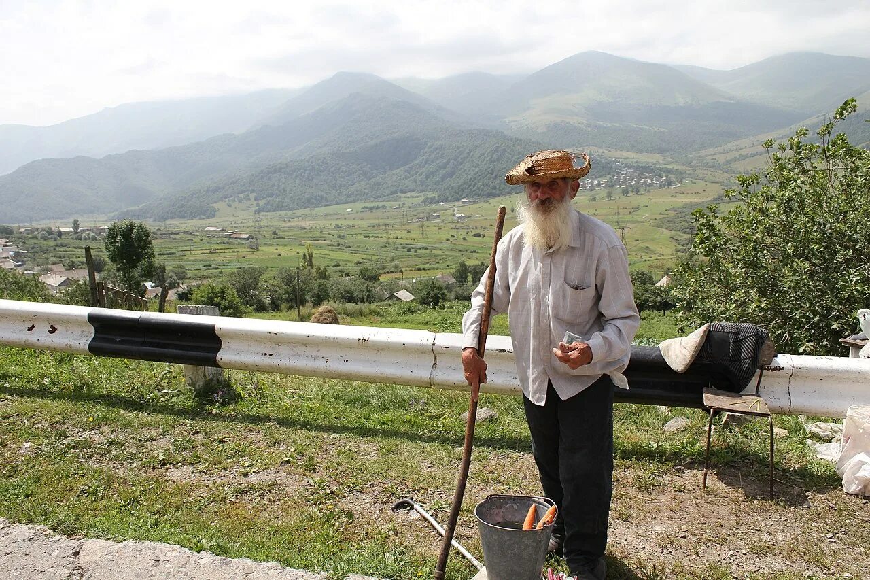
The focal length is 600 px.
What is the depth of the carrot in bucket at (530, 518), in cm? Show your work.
Endpoints: (531, 503), (528, 530)
Real size ≈ 11.5 cm
Size in the image = √((531 - 528)² + (530 - 503)²) = 27 px
Distance = focal length · real size / size in the image = 600 · 11.5 / 27 = 255.6 cm
